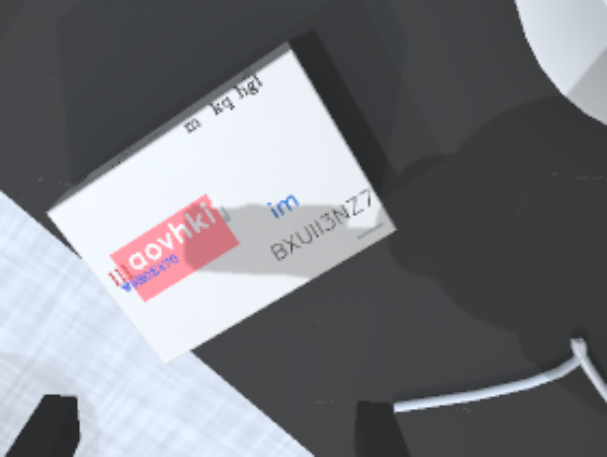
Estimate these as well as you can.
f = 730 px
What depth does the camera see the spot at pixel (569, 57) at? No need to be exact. Approximately 33 centimetres.
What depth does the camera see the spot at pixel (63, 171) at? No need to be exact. Approximately 35 centimetres.
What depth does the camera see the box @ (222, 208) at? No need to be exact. Approximately 31 centimetres.
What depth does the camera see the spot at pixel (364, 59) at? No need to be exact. Approximately 34 centimetres.
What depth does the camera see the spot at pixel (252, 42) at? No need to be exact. Approximately 33 centimetres.
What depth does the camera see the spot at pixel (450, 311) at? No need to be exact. Approximately 38 centimetres.
